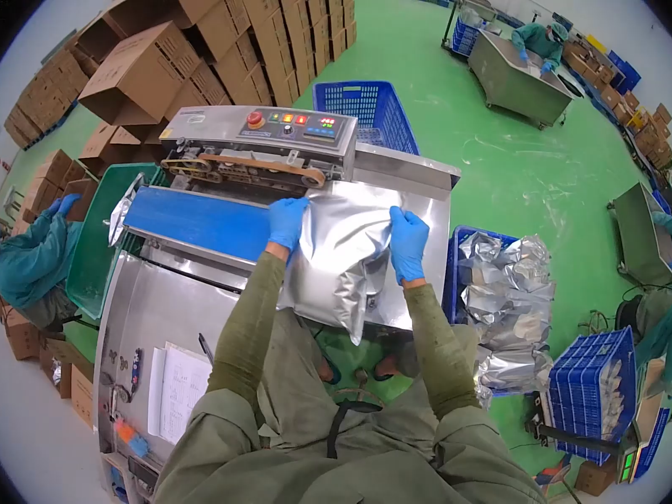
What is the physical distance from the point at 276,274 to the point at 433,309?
27.7cm

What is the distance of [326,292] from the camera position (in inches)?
18.23

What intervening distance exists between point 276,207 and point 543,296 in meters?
0.914

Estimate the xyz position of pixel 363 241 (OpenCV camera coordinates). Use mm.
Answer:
(50, -19, 475)

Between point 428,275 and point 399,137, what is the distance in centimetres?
80.0

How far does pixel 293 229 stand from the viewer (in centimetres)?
48.0

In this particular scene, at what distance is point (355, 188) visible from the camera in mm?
535

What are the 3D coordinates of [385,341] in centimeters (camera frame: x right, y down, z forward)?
(21.2, 38.1, 104.5)

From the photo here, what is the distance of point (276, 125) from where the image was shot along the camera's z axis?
20.89 inches

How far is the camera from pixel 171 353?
0.589 meters

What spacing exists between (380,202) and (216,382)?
0.438m

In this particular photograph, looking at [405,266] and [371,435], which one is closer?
[405,266]

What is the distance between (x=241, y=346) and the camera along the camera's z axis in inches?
14.08

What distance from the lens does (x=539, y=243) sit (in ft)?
2.554

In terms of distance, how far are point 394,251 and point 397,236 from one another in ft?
0.097

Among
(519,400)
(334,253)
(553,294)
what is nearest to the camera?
(334,253)

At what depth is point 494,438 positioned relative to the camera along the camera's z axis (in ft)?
0.794

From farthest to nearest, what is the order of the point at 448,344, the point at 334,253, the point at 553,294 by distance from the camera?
the point at 553,294 → the point at 334,253 → the point at 448,344

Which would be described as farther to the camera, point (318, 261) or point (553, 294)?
point (553, 294)

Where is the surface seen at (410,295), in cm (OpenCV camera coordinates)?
(12.9, 7.4, 42.9)

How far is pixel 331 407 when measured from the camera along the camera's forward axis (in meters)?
0.538

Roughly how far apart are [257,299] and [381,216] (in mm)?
276
